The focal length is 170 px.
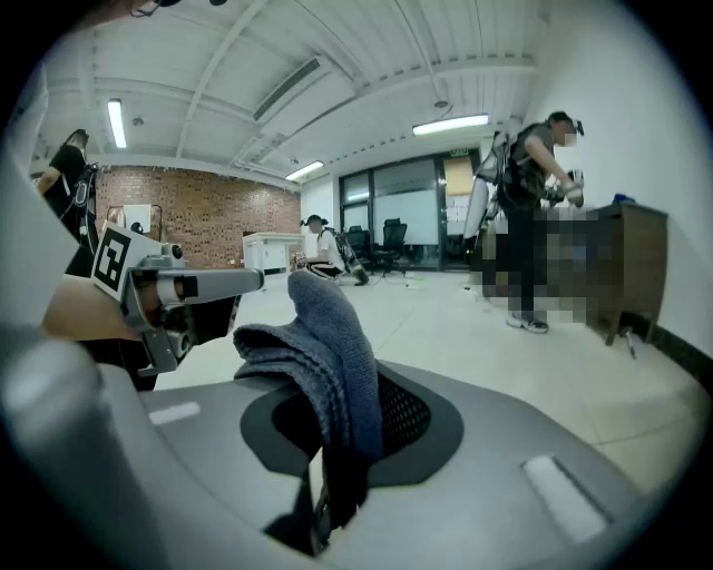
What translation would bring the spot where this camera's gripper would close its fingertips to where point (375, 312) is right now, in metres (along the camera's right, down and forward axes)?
(0.142, 0.188, 1.091)

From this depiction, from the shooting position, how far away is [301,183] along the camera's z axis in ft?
14.72

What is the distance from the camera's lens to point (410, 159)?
317.6 cm

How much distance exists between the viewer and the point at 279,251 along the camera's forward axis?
3.78m

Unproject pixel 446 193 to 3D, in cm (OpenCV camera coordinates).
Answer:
(176.3, -170.7, 291.0)

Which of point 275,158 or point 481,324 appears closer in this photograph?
point 481,324

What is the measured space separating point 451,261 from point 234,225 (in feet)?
15.52

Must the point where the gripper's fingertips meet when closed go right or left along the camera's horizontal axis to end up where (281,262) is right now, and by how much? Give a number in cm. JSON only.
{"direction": "left", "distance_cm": 182.9}

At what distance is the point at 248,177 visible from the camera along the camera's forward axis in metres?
3.27

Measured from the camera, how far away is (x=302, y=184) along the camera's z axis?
454.7cm

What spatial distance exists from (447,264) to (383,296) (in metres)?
2.24

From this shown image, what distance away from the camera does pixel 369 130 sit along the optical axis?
2.58m

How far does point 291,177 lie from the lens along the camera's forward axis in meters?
3.62

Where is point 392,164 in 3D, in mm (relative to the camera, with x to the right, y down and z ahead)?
(816, -2655, 3412)

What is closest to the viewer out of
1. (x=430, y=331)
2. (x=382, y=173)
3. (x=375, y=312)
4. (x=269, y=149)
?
(x=430, y=331)

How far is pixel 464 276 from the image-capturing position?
256.4 cm

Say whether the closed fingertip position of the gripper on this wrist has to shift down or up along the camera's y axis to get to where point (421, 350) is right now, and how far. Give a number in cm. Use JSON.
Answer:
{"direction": "down", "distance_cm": 26.5}

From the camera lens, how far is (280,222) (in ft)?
13.60

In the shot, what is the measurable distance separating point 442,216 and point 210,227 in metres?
4.80

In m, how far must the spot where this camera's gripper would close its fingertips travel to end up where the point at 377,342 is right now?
0.73

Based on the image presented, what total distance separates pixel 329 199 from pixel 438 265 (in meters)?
3.12

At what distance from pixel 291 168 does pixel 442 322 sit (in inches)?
186.92

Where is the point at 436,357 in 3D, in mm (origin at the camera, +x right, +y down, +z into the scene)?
(325, 327, 622)

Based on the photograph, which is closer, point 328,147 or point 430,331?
point 430,331

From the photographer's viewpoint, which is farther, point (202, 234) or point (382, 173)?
point (382, 173)

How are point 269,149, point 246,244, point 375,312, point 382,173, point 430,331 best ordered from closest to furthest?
1. point 430,331
2. point 375,312
3. point 246,244
4. point 269,149
5. point 382,173

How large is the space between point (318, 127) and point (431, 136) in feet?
6.99
